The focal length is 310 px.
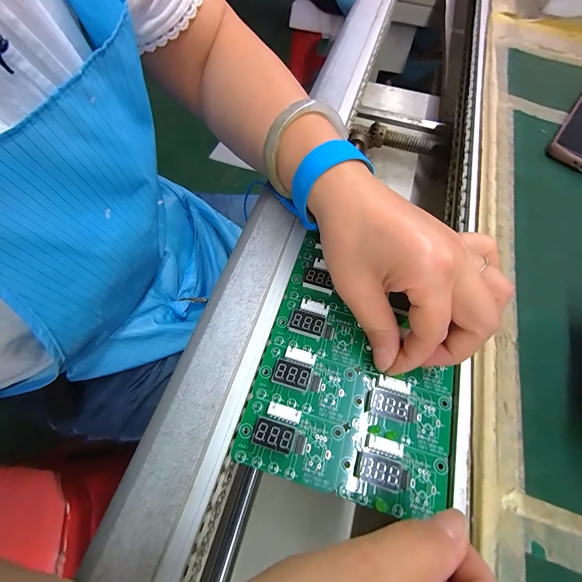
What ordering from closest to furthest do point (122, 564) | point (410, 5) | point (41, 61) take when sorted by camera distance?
1. point (122, 564)
2. point (41, 61)
3. point (410, 5)

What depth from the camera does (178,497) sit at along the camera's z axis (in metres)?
0.16

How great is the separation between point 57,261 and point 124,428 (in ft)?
0.80

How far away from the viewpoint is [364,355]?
0.21 metres

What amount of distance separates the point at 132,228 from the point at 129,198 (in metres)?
0.02

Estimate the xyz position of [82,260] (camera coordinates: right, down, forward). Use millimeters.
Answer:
(-137, -20, 201)

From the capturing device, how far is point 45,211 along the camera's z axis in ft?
0.58

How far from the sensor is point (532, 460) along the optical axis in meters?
0.17

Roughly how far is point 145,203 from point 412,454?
0.824 ft

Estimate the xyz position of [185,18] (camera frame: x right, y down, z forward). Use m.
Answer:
(-0.078, -0.203, 0.228)

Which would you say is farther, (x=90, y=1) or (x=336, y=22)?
(x=336, y=22)

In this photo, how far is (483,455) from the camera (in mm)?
175

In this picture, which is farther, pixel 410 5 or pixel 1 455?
pixel 410 5

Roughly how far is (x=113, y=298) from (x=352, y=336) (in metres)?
0.19

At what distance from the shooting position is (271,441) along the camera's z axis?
0.582 ft

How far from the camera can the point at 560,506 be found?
16.5 centimetres

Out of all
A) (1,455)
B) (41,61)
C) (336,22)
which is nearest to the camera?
(41,61)

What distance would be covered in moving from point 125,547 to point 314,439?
0.11 metres

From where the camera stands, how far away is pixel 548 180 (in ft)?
1.05

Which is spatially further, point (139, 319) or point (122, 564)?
point (139, 319)

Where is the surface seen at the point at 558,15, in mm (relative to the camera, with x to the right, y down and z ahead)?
(377, -388, 433)

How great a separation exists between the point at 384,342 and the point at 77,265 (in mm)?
202

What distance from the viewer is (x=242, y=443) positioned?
0.597ft
